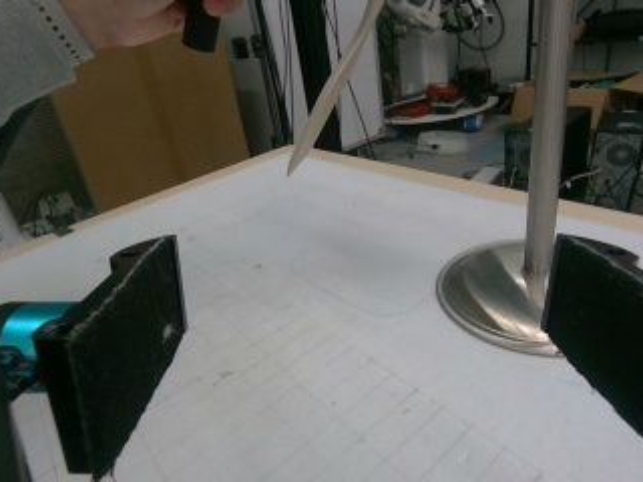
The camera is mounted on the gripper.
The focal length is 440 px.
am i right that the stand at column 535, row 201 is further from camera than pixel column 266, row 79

no

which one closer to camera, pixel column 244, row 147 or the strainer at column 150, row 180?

not found

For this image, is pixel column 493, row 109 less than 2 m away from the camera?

no

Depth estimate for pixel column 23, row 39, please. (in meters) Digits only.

0.26

